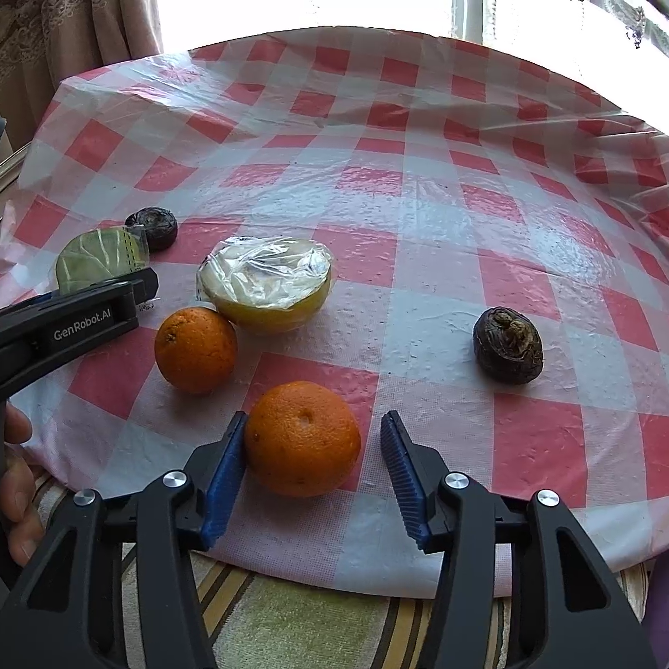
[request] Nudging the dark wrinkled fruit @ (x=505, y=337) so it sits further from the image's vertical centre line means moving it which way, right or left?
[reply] Right.
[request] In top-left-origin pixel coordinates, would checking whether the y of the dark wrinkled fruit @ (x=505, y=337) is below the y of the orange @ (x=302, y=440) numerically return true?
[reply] Yes.
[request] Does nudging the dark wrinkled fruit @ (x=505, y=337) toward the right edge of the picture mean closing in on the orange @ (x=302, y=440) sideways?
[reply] No.
